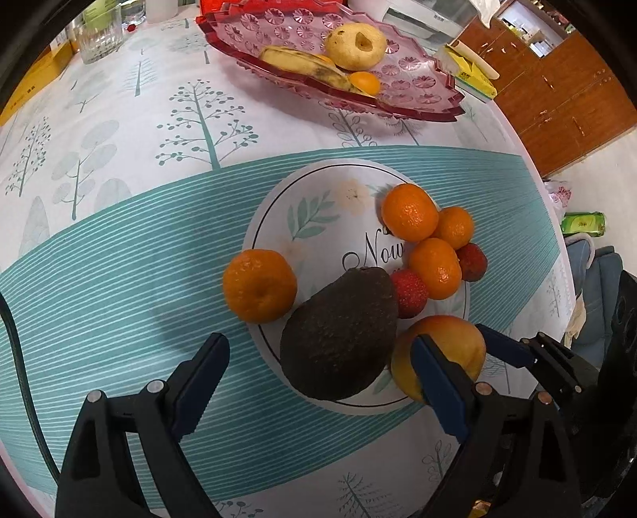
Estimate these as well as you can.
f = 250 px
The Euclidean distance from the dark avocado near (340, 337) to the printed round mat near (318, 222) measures 3.6 in.
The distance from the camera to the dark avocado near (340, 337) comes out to 4.2 in.
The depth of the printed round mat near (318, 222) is 6.8 in.
